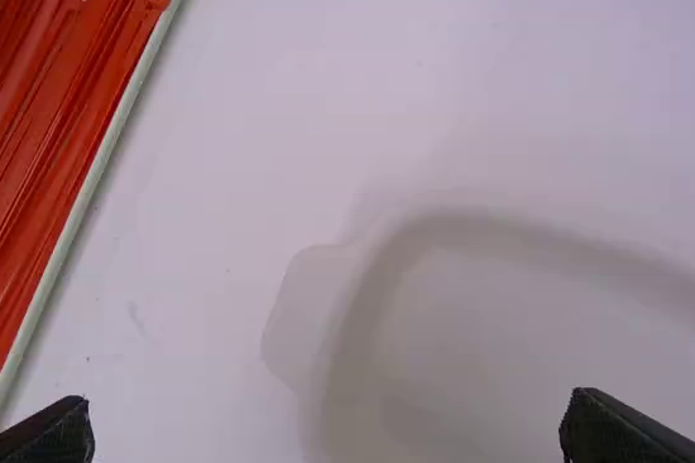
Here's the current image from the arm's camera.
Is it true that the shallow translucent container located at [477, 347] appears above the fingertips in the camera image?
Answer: Yes
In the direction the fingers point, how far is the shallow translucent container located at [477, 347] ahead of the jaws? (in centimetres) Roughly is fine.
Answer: About 11 centimetres
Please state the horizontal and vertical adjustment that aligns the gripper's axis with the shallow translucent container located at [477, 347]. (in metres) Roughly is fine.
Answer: Right by 0.07 metres, then down by 0.07 metres
